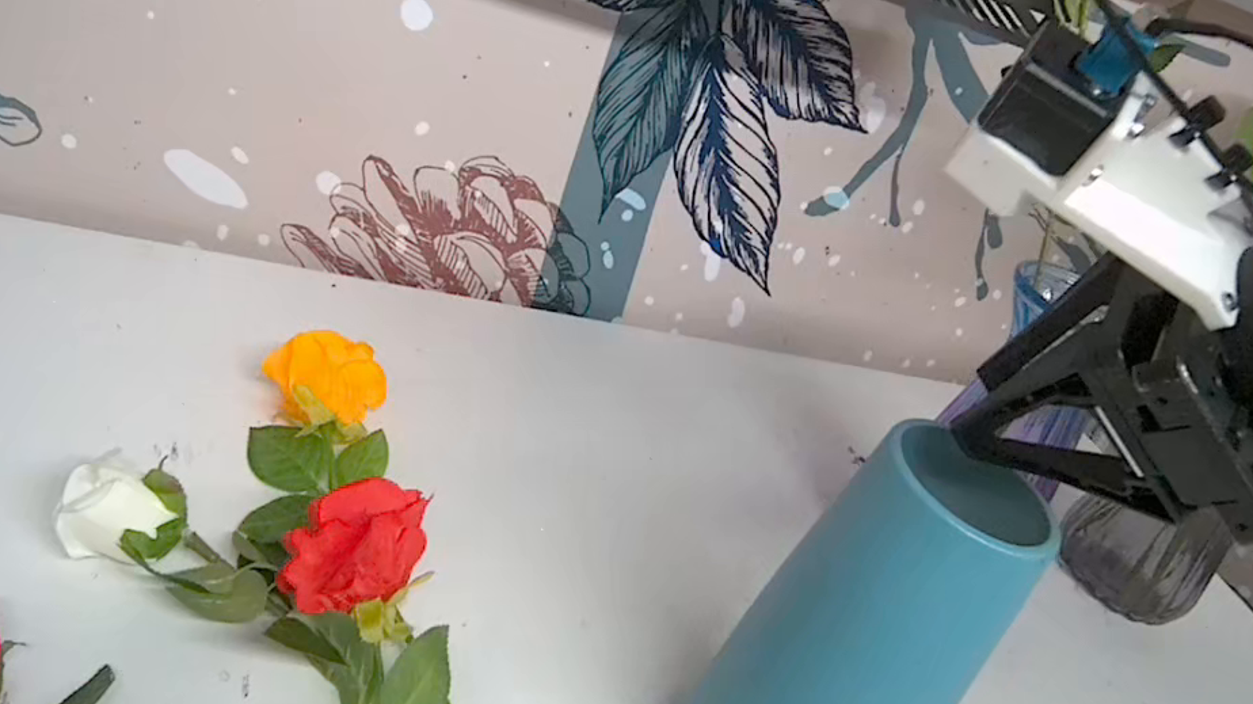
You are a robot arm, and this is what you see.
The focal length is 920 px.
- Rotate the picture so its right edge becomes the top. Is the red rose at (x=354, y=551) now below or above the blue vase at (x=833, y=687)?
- Below.
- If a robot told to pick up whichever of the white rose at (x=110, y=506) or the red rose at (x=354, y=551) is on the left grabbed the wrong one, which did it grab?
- The red rose.
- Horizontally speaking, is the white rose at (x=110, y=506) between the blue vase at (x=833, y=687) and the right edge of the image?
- No.
